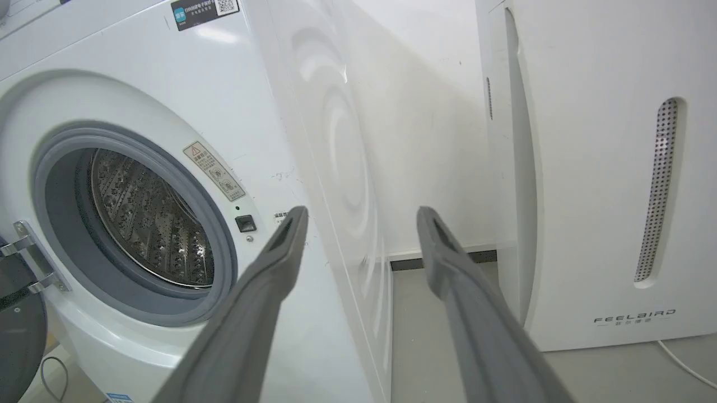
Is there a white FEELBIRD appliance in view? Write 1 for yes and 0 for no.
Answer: 1
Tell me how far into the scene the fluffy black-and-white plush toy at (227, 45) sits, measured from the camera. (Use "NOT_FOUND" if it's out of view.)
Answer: NOT_FOUND
